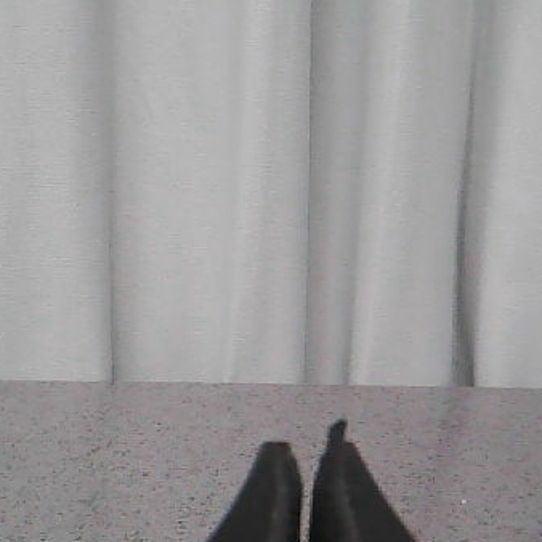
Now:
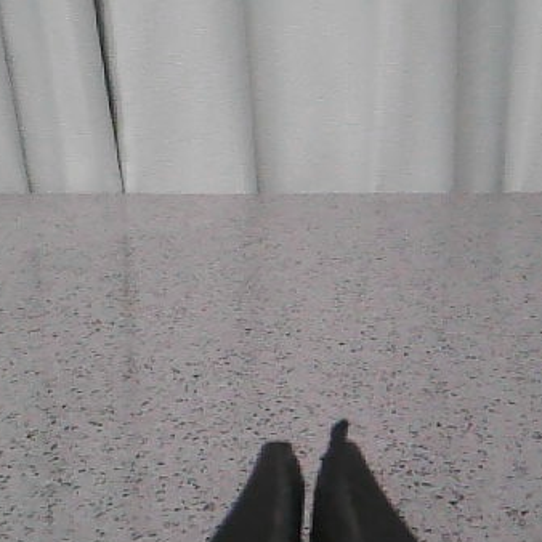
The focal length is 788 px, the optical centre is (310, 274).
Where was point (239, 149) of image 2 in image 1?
[95, 337]
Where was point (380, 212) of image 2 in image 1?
[232, 407]
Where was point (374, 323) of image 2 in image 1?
out of view
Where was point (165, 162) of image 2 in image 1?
[18, 348]
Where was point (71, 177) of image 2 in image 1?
out of view
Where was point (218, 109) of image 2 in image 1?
[77, 299]
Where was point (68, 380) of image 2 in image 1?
out of view
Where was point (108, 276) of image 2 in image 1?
out of view
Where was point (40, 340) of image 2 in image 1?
out of view
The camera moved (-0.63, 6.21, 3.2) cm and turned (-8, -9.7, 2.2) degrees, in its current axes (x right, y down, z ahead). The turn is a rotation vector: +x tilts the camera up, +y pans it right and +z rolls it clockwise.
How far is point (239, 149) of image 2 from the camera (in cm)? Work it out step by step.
In image 1: (95, 337)
Lens distortion: small
Without the rotation = (95, 337) rotated by (8, 9.7, -2.2) degrees = (234, 232)
Shift in y = 232 - 149 = 83 px
Pixels from centre = 232 - 274 = -42 px
Depth = (focal length * move down - pixels from centre * move ahead) / shift = (788 * 6.21 - (-42) * 3.2) / 83 = (4893.48 - (-134.4)) / 83 = 5027.88 / 83 = 60.6 cm
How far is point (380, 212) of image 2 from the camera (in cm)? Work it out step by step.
In image 1: (232, 407)
Lens distortion: small
Without the rotation = (232, 407) rotated by (8, 9.7, -2.2) degrees = (369, 296)
Shift in y = 296 - 212 = 84 px
Pixels from centre = 296 - 274 = 22 px
Depth = (focal length * move down - pixels from centre * move ahead) / shift = (788 * 6.21 - 22 * 3.2) / 84 = (4893.48 - 70.4) / 84 = 4823.08 / 84 = 57.4 cm
